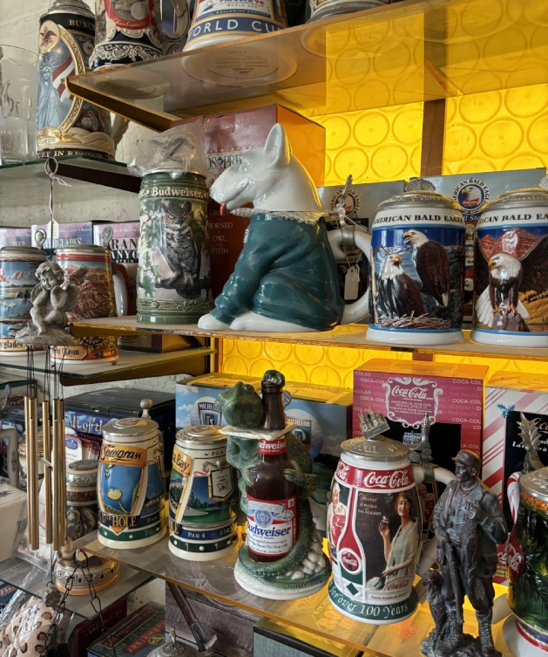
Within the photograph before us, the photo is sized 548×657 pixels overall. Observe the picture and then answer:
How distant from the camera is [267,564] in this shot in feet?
2.54

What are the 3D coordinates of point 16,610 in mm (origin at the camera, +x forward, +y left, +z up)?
(1166, 564, -616)

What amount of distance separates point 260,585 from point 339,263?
486mm

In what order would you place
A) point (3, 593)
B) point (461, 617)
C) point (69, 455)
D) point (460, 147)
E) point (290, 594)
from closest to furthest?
1. point (461, 617)
2. point (290, 594)
3. point (460, 147)
4. point (69, 455)
5. point (3, 593)

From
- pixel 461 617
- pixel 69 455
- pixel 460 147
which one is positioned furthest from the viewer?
pixel 69 455

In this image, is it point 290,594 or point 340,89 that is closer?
point 290,594

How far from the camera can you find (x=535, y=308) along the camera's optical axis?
0.59m

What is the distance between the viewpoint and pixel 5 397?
4.43 ft

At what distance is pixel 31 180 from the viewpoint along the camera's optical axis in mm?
1206

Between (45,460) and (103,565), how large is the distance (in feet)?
0.95

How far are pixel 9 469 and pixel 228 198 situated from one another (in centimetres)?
102

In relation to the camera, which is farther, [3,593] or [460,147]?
[3,593]

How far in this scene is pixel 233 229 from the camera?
95cm

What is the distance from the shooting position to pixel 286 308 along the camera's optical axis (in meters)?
0.73

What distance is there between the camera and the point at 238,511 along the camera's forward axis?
0.94 m

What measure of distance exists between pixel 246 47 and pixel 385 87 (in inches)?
9.9

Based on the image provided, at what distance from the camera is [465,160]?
2.92 feet

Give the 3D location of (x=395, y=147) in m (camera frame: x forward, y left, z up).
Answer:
(0.94, -0.21, 0.32)

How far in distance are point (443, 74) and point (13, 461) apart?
130cm

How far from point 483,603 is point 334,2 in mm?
750

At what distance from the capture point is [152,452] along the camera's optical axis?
0.94 metres

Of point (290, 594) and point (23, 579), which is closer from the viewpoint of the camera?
point (290, 594)

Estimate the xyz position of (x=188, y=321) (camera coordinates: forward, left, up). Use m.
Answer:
(0.85, 0.14, 0.01)
